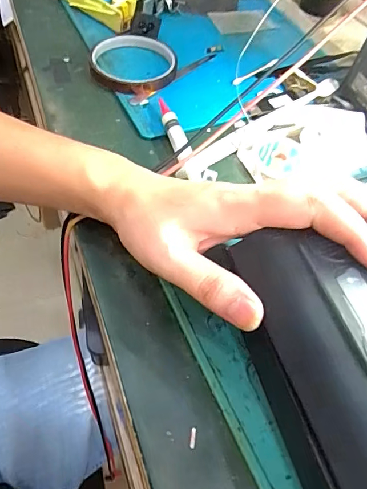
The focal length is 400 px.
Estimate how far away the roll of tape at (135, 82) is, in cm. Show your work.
Edge pixels: (89, 64), (177, 64)
Actual size: about 8.7 cm
Size in pixels = 177 - 89 = 88 px
Distance from the camera = focal length * actual size / size in pixels = 400 * 8.7 / 88 = 39.5 cm
